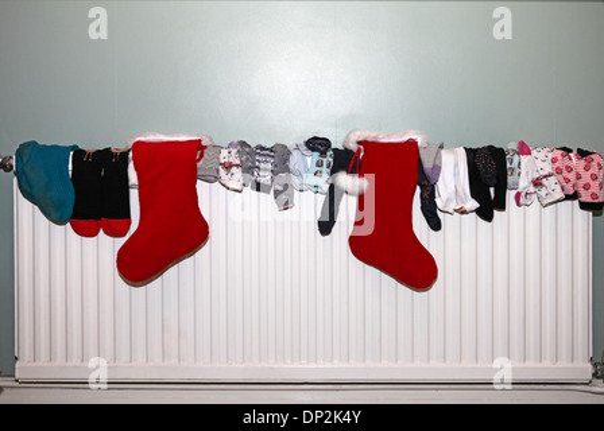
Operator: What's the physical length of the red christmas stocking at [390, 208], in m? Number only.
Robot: 0.370
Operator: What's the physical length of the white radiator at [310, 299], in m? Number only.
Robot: 1.488
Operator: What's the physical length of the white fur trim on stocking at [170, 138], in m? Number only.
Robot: 0.212
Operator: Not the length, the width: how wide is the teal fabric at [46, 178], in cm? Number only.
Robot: 17.6
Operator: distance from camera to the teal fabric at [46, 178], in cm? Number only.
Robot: 124.1
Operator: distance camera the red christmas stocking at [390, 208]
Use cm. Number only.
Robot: 125.2
